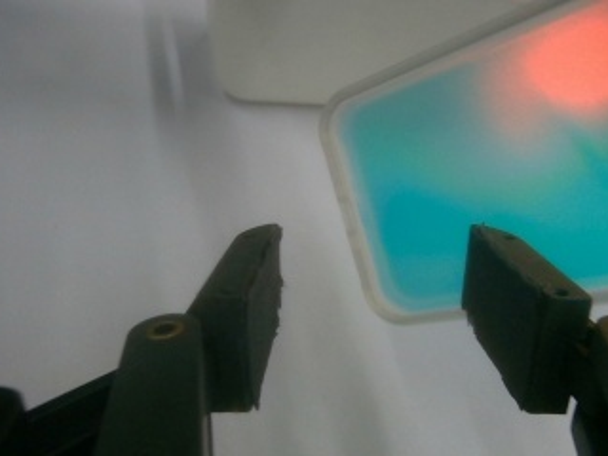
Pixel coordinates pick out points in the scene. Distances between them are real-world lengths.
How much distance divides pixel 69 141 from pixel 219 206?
7.8 cm

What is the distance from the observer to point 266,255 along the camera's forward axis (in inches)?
3.60

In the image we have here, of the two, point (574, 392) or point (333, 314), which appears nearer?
point (574, 392)

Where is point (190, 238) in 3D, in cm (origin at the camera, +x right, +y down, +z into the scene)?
(-5.2, 0.5, 19.8)

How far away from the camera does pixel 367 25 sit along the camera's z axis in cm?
21.7

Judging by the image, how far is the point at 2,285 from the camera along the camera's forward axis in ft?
0.55

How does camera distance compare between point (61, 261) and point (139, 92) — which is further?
point (139, 92)

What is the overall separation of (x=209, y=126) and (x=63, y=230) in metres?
0.09

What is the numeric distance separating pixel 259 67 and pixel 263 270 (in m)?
0.17

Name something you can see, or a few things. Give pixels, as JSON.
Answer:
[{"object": "case", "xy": [542, 190]}]

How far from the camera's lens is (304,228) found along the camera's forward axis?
0.22 m

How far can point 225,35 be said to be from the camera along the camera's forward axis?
213 millimetres

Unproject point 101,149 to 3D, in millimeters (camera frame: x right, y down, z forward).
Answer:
(-99, -39, 211)

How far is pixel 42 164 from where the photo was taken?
0.653 ft

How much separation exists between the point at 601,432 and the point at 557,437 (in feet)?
0.54

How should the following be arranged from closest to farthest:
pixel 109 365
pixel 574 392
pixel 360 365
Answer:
pixel 574 392, pixel 109 365, pixel 360 365

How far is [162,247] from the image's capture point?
19.2 centimetres

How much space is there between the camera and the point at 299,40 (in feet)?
0.71
